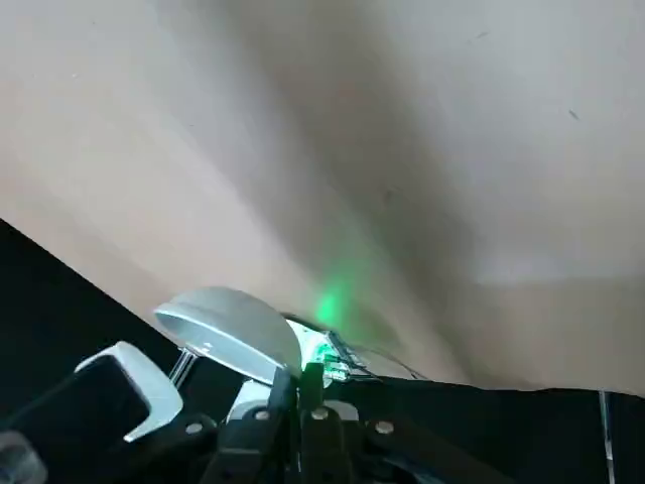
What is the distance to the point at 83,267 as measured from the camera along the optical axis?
1017mm

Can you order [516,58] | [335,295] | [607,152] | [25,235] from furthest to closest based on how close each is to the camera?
[25,235], [335,295], [607,152], [516,58]

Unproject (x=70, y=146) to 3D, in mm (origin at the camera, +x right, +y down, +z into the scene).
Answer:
(-402, -154, 612)

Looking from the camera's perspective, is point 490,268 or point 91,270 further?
point 91,270

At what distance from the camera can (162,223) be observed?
0.695 metres

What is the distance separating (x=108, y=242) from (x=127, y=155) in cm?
33.8

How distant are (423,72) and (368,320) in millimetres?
467

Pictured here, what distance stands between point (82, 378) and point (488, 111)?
363 millimetres

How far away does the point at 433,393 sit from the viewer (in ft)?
2.644

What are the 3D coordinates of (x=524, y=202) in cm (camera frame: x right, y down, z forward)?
(20.9, -4.3, 40.5)

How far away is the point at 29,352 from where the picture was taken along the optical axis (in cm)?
101.6

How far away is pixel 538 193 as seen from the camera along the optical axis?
391 mm

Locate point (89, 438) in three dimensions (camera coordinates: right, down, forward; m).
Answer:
(-0.115, 0.095, 0.189)

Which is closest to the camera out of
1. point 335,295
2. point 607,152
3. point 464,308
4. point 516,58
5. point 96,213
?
point 516,58

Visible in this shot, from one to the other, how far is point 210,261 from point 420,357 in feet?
1.453

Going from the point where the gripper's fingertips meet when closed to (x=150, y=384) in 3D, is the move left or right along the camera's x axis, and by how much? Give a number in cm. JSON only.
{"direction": "left", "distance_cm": 9.2}

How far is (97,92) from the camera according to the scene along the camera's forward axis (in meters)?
0.498

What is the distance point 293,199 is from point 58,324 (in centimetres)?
91.1

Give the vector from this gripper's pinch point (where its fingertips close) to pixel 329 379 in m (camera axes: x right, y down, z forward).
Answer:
(0.019, 0.228, 0.655)

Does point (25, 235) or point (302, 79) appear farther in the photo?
point (25, 235)

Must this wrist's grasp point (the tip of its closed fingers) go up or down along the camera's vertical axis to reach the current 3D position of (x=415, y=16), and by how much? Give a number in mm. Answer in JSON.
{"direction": "up", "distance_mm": 236}

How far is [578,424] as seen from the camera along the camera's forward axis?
0.666 m

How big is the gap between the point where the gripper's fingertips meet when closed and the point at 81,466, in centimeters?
11.6

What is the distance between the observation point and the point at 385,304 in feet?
2.120

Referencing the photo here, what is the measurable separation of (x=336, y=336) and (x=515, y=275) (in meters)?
0.410

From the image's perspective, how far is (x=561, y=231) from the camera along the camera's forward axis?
0.417 meters

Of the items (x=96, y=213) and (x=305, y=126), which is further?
(x=96, y=213)
